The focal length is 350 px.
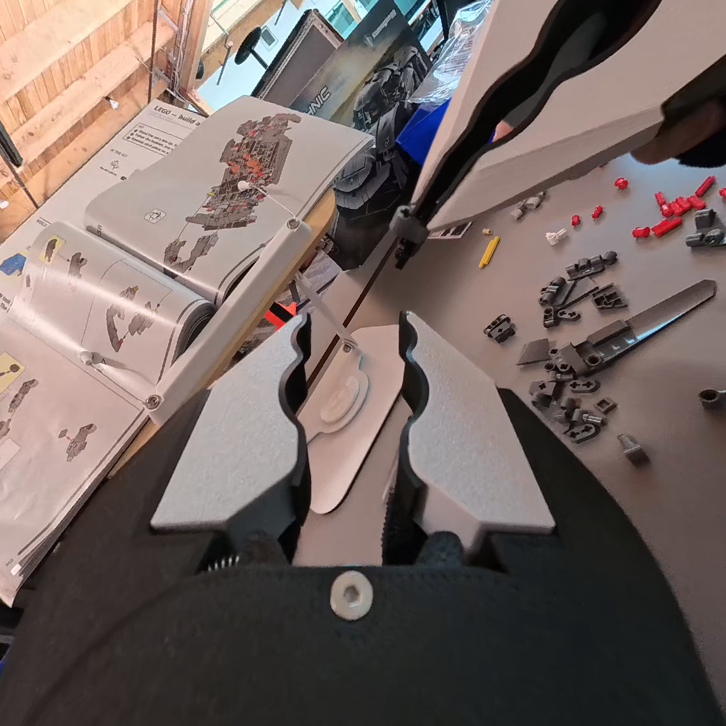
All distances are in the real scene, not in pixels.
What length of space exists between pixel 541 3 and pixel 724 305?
197 millimetres

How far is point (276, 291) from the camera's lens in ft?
1.041

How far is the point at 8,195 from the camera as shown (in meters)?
4.669

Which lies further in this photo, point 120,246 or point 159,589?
point 120,246

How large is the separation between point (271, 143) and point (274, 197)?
0.079 m

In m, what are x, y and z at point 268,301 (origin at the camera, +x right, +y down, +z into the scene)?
(-0.086, -0.057, 0.314)

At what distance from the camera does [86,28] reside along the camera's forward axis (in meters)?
3.468

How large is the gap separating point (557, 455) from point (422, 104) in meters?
0.686

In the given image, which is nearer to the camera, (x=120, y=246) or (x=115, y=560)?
(x=115, y=560)

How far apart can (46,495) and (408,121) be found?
713mm

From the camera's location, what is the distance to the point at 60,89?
13.739 feet

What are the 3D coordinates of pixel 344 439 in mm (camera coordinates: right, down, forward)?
(-19, 79, 371)

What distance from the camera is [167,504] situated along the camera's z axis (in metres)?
0.065

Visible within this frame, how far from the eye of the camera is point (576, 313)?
0.259 meters

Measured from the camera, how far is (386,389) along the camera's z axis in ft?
1.219

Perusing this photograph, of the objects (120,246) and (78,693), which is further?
(120,246)

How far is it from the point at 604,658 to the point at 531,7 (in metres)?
0.143

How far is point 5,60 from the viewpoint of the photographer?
10.346ft

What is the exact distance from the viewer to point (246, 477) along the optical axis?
70 millimetres

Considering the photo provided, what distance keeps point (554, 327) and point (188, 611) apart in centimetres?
28.7

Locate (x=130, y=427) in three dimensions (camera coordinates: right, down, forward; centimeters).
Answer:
(-18.6, 5.0, 27.8)
